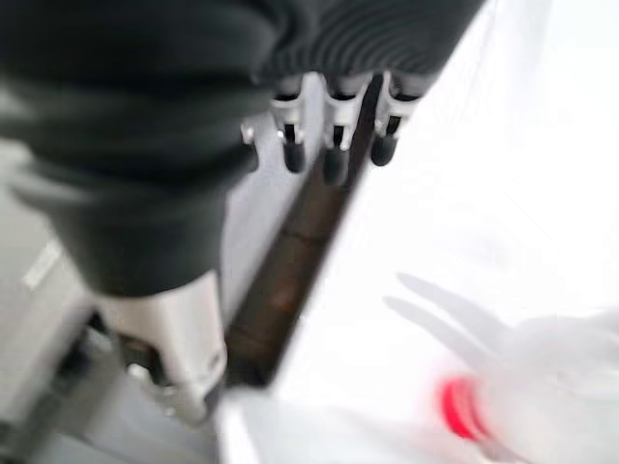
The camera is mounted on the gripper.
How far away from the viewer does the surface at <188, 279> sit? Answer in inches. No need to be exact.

It's 3 inches away.

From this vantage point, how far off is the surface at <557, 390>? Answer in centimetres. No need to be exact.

Close to 19 centimetres.

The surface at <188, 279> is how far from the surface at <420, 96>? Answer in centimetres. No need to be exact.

11 centimetres

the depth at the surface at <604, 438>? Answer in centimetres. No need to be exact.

Depth: 17 centimetres.

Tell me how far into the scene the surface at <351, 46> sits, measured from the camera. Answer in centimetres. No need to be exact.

Its depth is about 6 centimetres.

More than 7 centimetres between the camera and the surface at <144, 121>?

no

